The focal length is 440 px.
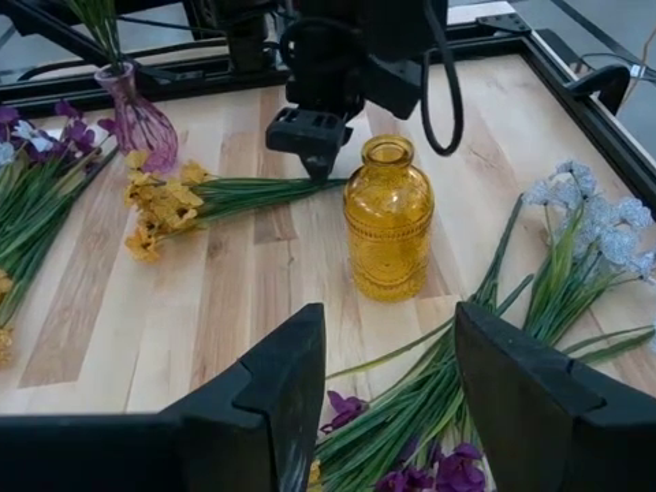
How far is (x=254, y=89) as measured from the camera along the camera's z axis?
607 mm

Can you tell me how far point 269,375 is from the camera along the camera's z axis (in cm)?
6.9

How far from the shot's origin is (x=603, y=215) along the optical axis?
0.35 metres

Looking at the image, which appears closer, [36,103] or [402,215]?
[402,215]

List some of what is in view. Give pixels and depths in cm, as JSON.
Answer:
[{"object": "yellow spray", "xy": [201, 198], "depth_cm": 43.8}]

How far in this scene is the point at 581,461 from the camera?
0.05 meters

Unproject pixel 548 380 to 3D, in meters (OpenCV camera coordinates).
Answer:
(0.033, 0.020, 0.065)

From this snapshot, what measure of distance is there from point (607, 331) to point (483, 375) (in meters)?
0.30

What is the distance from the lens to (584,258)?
0.34 metres

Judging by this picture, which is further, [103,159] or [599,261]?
[103,159]

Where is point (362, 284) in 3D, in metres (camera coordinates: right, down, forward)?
(0.028, 0.031, 0.354)

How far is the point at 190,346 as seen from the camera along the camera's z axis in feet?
1.17

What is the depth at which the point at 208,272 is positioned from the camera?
1.338ft

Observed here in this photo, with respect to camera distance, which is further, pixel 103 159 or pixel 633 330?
pixel 103 159

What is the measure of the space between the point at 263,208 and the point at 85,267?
0.18 m

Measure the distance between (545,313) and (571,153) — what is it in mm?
234

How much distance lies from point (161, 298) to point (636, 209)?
409mm

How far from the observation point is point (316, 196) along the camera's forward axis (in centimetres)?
46.7
